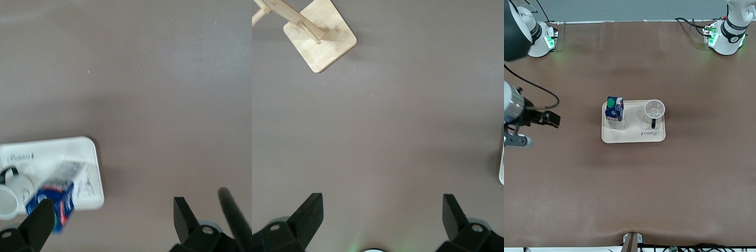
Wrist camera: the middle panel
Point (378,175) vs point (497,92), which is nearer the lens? Point (497,92)
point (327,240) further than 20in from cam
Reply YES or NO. YES
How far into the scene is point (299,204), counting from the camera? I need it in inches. 28.0in
